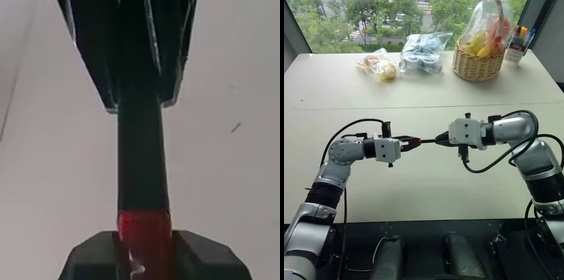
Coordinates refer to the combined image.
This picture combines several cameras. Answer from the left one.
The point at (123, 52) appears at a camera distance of 12.4 centimetres.
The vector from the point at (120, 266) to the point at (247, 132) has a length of 16.1 centimetres.
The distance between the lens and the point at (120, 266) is 7.8 centimetres.
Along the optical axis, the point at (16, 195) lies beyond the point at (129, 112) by 21.7 centimetres.
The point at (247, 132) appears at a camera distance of 23.0 centimetres.
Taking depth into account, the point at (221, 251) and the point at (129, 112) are 4.3 centimetres apart.
